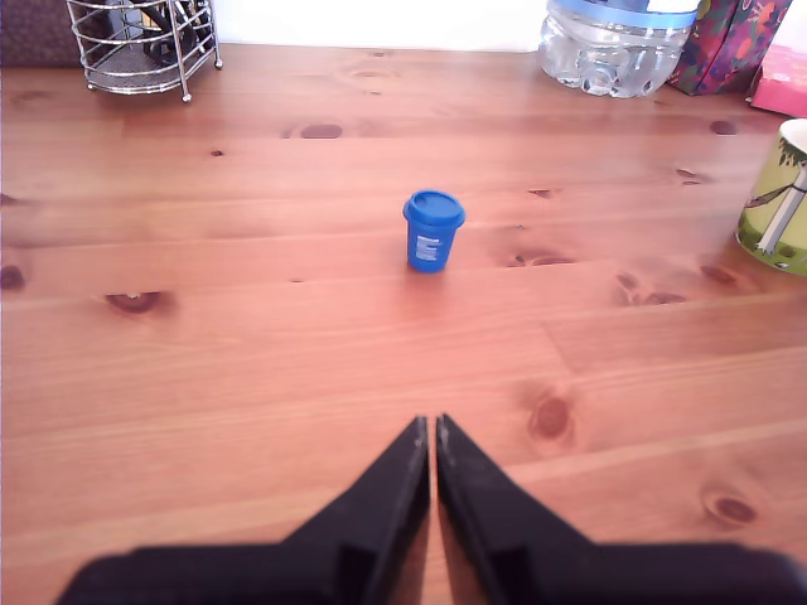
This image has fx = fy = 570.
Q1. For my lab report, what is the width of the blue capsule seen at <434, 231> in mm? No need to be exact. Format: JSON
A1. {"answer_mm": 29}

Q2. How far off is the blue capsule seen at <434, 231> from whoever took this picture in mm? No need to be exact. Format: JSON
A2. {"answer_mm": 324}

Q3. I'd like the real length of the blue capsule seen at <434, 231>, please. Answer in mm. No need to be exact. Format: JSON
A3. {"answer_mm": 49}

